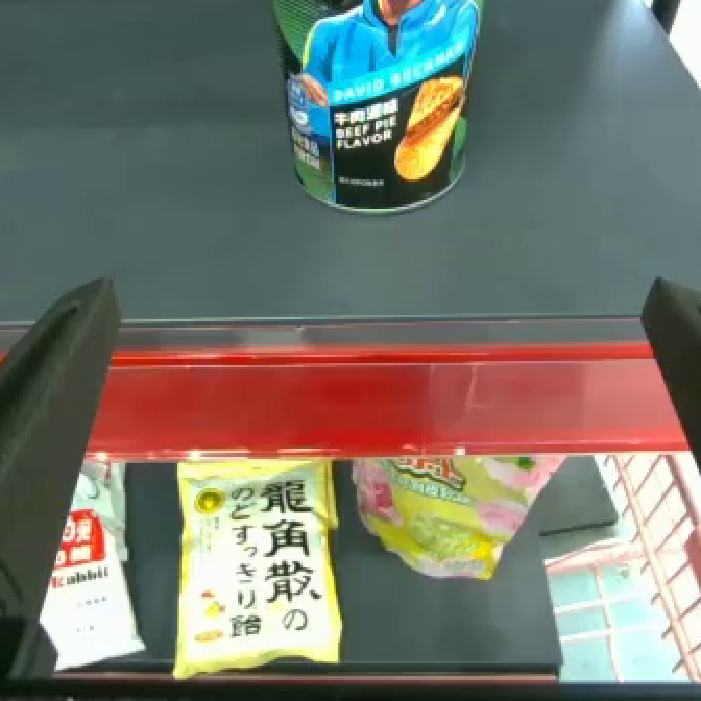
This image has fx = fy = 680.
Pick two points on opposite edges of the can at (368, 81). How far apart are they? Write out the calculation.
Real span ≈ 5.8 cm
Opposite edges: (284, 81), (468, 81)
Span in the image = 468 − 284 = 184 px
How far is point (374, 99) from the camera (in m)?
0.205
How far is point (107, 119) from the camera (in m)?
0.291
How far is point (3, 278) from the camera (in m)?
0.225
